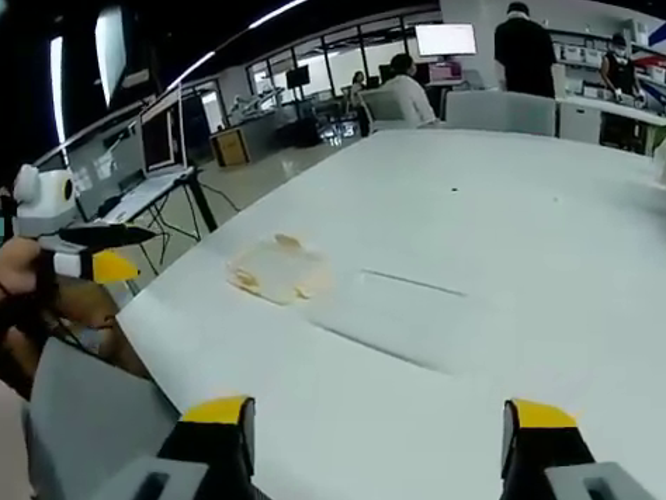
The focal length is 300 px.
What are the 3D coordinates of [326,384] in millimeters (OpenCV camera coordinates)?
(-9, 135, 277)

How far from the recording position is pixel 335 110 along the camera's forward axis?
5.182 m

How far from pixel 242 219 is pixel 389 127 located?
194.9cm

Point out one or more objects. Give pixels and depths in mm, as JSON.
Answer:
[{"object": "open lid", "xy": [395, 302], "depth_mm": 348}, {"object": "container", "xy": [278, 273], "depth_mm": 466}]

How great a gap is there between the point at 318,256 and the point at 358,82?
5331 mm

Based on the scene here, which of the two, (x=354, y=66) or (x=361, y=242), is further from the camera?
(x=354, y=66)

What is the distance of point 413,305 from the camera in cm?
33.6

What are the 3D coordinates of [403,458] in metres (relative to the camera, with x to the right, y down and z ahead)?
(0.052, 0.170, 0.192)

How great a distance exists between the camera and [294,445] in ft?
0.739

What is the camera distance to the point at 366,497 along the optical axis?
0.170 m

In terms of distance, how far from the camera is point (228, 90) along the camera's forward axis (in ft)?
18.324

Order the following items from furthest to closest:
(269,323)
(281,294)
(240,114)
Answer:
(240,114) > (281,294) > (269,323)

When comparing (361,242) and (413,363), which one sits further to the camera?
(361,242)

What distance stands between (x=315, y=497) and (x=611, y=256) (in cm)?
47.9

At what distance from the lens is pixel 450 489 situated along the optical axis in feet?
0.515

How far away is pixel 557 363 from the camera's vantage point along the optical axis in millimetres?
210

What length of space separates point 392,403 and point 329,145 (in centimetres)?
466.2

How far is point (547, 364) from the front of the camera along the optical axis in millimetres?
214
